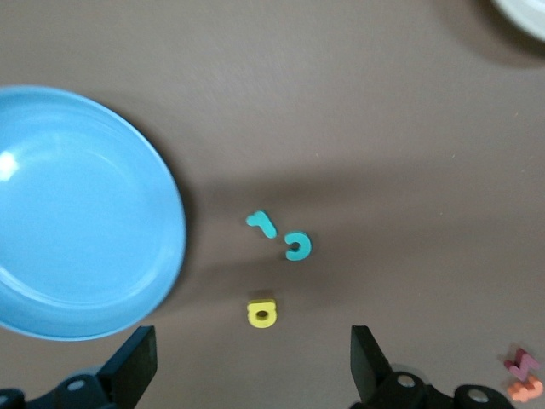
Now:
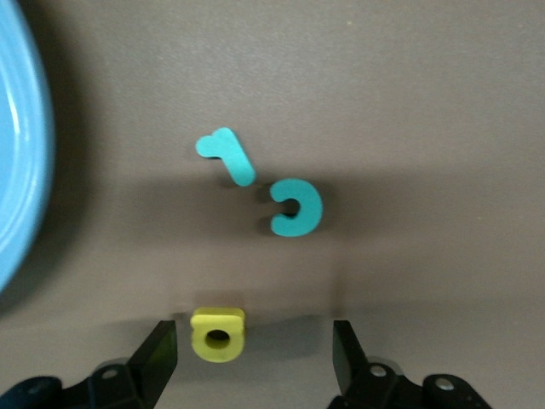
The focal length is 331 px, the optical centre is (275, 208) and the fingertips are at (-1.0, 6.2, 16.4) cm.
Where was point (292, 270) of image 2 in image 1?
[298, 276]
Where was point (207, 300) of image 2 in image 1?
[255, 295]
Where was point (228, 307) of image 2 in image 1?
[266, 298]
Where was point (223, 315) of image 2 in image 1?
[264, 303]
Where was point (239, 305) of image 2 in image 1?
[272, 296]
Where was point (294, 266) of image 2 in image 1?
[299, 274]
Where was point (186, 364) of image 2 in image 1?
[245, 331]
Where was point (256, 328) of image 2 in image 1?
[282, 308]
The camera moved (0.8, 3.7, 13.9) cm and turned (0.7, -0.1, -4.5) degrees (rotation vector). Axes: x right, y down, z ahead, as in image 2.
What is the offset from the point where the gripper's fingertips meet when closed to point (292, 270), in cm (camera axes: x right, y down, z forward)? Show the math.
Same point in image 1: (298, 276)
Lens distortion: small
Without the rotation = (298, 276) rotated by (-0.7, 0.1, 4.5) degrees = (293, 282)
Shift in y = 282 - 270 = 12 px
Pixels from centre = 282 - 208 = 74 px
Depth = (focal length * move down - pixels from centre * move ahead) / shift = (331 * 3.7 - 74 * 13.9) / 12 = (1224.7 - 1028.6) / 12 = 196.1 / 12 = 16.3 cm
Right of the camera = (x - centre x) * depth / focal length = (292 - 275) * 16.3 / 331 = 0.8 cm
Down from the camera = (y - centre y) * depth / focal length = (270 - 208) * 16.3 / 331 = 3.1 cm
From the fingertips = (right, down, depth) - fingertips = (0.8, 3.1, 16.3) - (-1.0, 6.2, 16.4) = (1.8, -3.1, -0.1) cm
Would the fingertips close on that exact spot? no
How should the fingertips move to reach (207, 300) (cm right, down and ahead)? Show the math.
Same point in image 1: (255, 295)
Lens distortion: small
Without the rotation = (255, 295) rotated by (-0.7, 0.1, 4.5) degrees = (249, 297)
Shift in x = 249 - 207 = 42 px
Pixels from centre = 249 - 275 = -26 px
Depth = (focal length * move right - pixels from centre * move ahead) / shift = (331 * 0.8 - (-26) * 13.9) / 42 = (264.8 - (-361.4)) / 42 = 626.2 / 42 = 14.9 cm
Right of the camera = (x - centre x) * depth / focal length = (207 - 275) * 14.9 / 331 = -3.1 cm
Down from the camera = (y - centre y) * depth / focal length = (300 - 208) * 14.9 / 331 = 4.1 cm
From the fingertips = (right, down, depth) - fingertips = (-3.1, 4.1, 14.9) - (-1.0, 6.2, 16.4) = (-2.1, -2.1, -1.5) cm
Would the fingertips close on that exact spot? no
